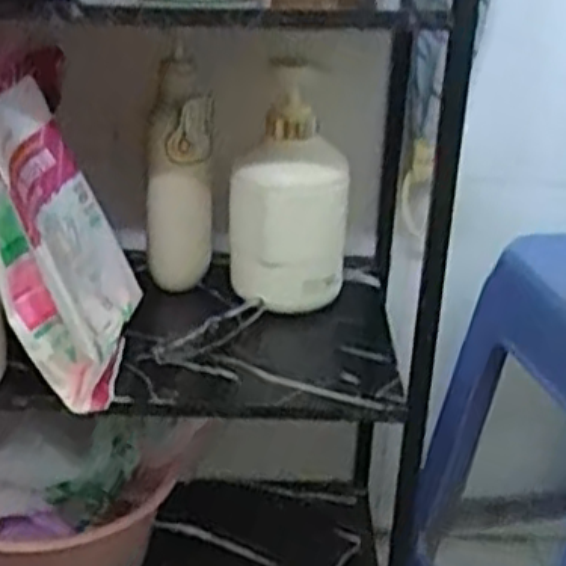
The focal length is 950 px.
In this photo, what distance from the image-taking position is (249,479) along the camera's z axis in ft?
3.59

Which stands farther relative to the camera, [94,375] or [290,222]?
[290,222]

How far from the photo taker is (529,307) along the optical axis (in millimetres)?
755

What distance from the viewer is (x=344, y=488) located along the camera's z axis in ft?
3.48

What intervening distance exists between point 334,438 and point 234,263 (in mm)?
281

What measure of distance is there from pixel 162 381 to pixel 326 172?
216 mm

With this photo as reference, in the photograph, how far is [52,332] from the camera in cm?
67.4

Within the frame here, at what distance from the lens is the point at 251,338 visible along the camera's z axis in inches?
32.17

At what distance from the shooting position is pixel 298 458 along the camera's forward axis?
1100 millimetres

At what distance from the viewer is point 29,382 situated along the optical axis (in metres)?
0.71

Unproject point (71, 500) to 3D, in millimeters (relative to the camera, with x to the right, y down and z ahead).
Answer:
(-191, 197, 851)

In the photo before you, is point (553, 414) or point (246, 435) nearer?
point (553, 414)

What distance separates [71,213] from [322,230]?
0.22 metres

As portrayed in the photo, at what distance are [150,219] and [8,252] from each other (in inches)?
8.40

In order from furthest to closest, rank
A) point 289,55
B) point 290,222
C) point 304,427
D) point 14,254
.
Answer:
point 304,427, point 290,222, point 289,55, point 14,254

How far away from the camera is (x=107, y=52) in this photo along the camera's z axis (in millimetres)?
781

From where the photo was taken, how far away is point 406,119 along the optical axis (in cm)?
83.5

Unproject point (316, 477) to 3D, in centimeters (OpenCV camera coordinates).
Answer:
(3.8, 22.1, 107.3)

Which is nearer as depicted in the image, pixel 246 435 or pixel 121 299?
pixel 121 299

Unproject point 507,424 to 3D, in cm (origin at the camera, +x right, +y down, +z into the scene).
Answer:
(21.1, 13.3, 89.5)

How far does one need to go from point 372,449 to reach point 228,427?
0.18m

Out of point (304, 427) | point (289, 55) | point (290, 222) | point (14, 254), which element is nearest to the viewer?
point (14, 254)

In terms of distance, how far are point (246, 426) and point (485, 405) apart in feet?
1.03
